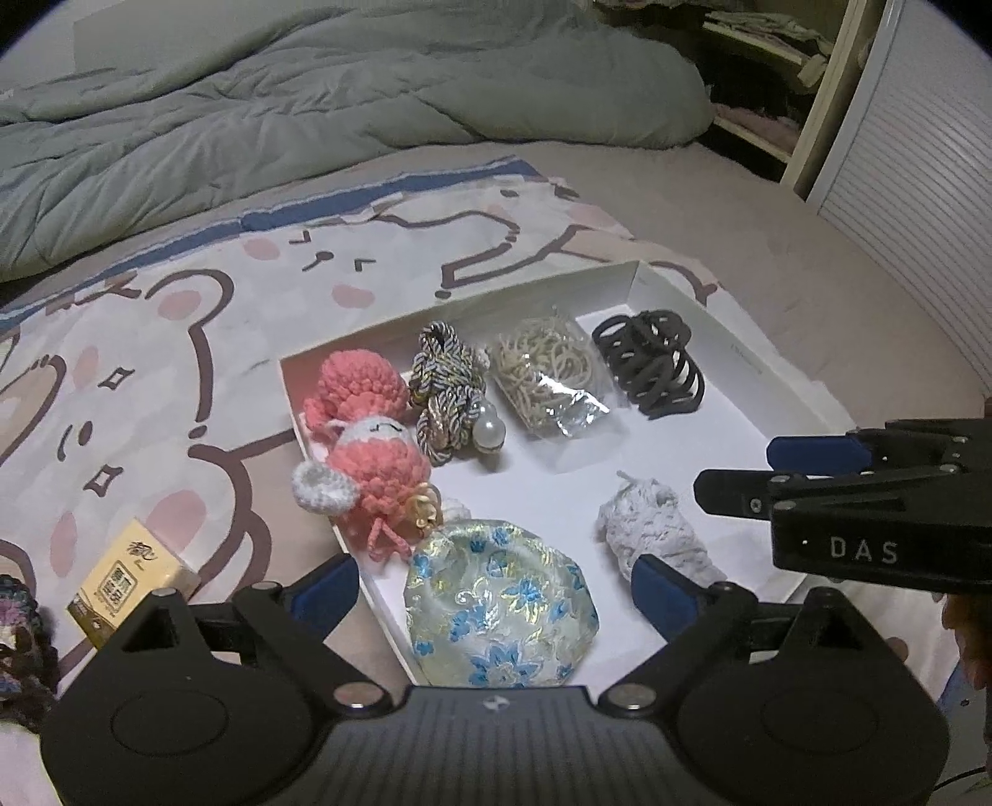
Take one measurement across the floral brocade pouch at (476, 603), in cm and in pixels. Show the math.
True size ≈ 8.8 cm
Edge pixels: (405, 603), (593, 603)
Size in pixels = 593 - 405 = 188 px
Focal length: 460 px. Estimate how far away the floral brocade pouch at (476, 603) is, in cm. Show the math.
Depth = focal length × true size / size in pixels = 460 × 8.8 / 188 = 21.5 cm
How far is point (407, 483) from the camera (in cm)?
22.5
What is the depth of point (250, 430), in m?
0.278
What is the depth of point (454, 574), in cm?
20.7
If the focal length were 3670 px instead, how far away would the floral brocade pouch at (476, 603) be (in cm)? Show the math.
Depth = focal length × true size / size in pixels = 3670 × 8.8 / 188 = 171.8 cm
